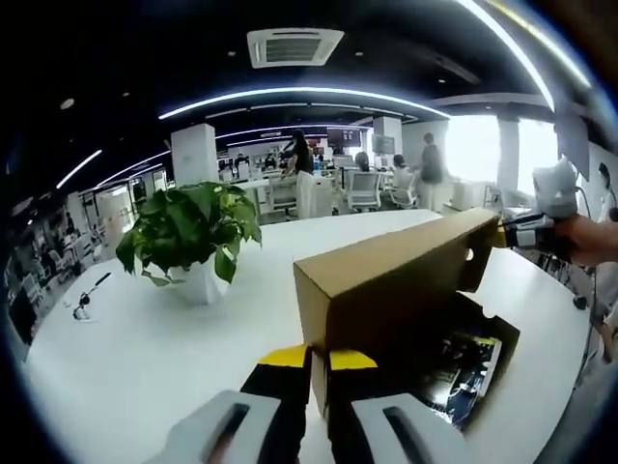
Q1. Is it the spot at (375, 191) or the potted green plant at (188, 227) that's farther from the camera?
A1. The spot at (375, 191), by depth.

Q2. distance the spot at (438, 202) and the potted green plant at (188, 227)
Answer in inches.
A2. roughly 159.4 inches

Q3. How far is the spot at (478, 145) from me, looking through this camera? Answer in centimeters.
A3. 305.0 centimeters.

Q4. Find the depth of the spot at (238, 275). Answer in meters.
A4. Looks like 0.568 meters.

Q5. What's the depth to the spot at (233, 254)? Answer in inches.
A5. Around 15.8 inches.

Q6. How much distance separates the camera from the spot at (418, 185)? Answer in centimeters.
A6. It's roughly 302.8 centimeters from the lens.

